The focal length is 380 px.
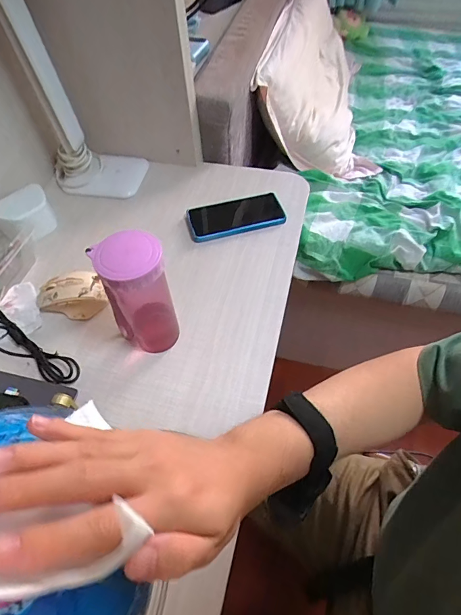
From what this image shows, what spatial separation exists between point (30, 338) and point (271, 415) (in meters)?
0.395

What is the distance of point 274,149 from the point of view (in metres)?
1.011

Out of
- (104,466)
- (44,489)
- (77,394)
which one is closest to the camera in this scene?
(44,489)

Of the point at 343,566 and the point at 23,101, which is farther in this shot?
the point at 23,101

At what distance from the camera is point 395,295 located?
905 mm

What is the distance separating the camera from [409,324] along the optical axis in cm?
92.1

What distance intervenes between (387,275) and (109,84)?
0.708 m

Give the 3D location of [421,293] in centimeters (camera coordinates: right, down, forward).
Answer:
(45.1, -3.2, 88.3)

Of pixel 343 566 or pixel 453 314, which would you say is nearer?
pixel 343 566

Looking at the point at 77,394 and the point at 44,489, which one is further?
the point at 77,394

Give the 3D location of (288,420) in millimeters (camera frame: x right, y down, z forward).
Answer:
(47, 91, 301)

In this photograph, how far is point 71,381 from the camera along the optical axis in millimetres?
491

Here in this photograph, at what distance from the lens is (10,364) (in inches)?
20.20

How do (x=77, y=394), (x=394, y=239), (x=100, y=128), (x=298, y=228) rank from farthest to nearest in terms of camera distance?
(x=394, y=239)
(x=100, y=128)
(x=298, y=228)
(x=77, y=394)

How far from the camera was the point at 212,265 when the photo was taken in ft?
1.988

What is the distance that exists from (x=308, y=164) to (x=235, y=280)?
1.978ft

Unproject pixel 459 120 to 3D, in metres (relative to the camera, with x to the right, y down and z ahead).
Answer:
(0.765, -0.623, 1.247)

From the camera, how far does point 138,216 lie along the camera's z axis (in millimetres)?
676

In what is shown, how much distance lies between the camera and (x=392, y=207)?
0.968m

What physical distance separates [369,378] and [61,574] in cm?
29.0

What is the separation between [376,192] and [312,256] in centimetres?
31.6

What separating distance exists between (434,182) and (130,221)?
33.99 inches

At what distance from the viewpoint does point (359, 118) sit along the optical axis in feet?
4.179
